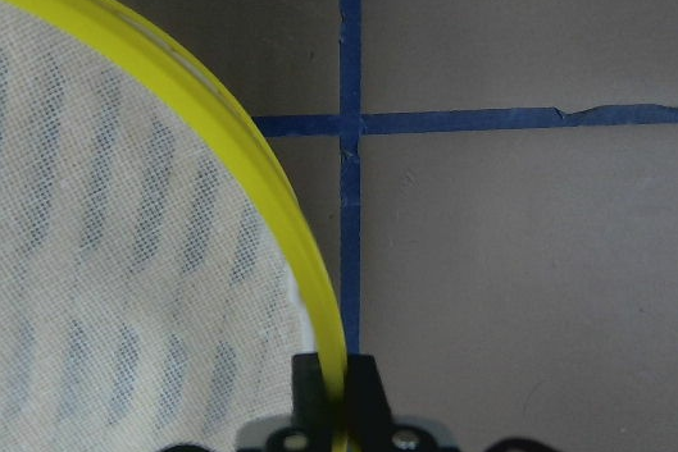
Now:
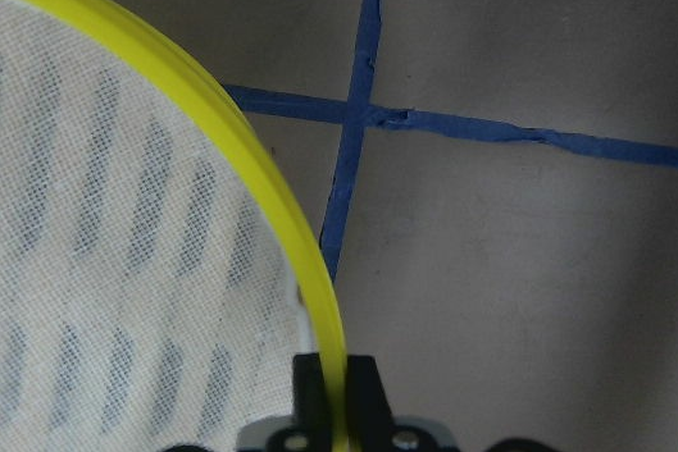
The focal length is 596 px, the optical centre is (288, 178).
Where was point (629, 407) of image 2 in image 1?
hidden
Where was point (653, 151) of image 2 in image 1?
hidden
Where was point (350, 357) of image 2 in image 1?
on the gripper
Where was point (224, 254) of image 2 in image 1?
moved
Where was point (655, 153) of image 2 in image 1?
hidden
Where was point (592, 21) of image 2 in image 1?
hidden
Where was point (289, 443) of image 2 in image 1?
on the gripper
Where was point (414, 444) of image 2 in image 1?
on the gripper
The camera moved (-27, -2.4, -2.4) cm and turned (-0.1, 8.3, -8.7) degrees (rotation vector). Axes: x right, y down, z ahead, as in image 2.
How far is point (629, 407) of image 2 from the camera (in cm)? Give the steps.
Match in image 1: hidden, so can't triangulate
Depth by eye ~ 32.5 cm
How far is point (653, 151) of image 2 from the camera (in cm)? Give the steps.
Match in image 1: hidden, so can't triangulate
Depth by eye ~ 29.0 cm
